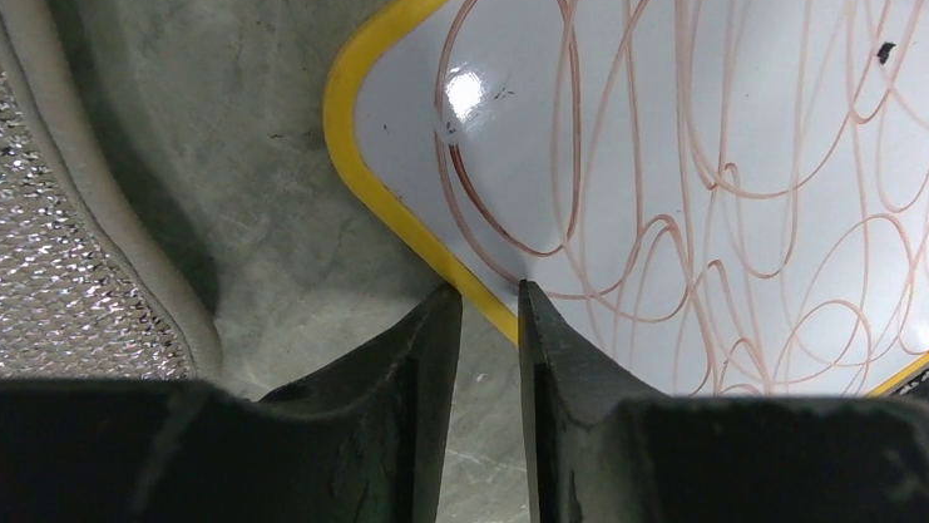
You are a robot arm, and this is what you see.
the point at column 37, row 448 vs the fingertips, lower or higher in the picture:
Lower
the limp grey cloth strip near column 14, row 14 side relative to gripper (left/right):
Left
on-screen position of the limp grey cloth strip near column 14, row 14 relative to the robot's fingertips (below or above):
Above
